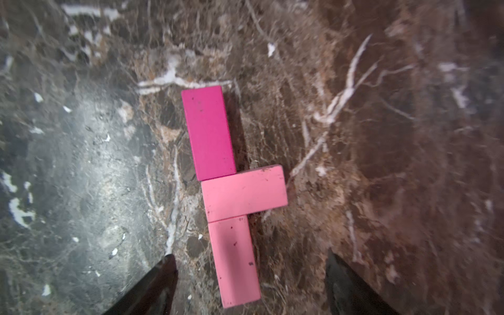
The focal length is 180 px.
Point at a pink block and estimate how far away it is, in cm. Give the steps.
Position in the image: (234, 261)
Opposite edges: (215, 265), (254, 258)
Span in pixels = √((254 − 215)² + (265 − 258)²) = 40 px
Physical span ≈ 3.0 cm
Distance = focal length × physical span / span in pixels = 180 × 3.0 / 40 = 13.5 cm
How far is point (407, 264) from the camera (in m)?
0.159
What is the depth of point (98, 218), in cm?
13.4
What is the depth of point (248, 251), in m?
0.132
